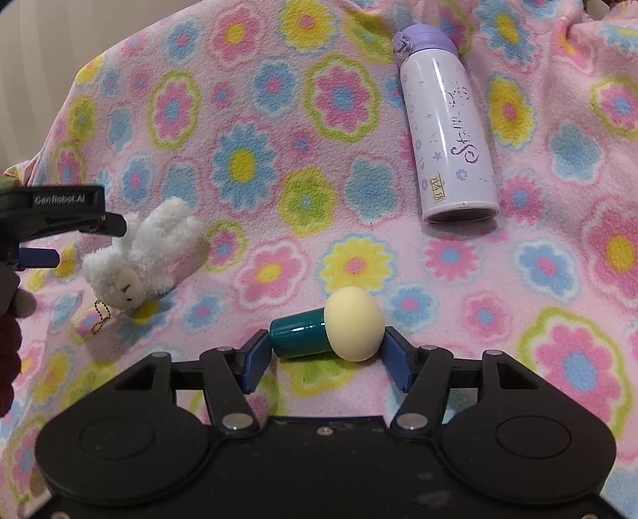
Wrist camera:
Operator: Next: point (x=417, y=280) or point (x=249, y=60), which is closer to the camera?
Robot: point (x=417, y=280)
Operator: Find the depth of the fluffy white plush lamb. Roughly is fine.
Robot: 21 cm
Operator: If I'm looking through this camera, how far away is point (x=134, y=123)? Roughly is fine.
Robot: 24 cm
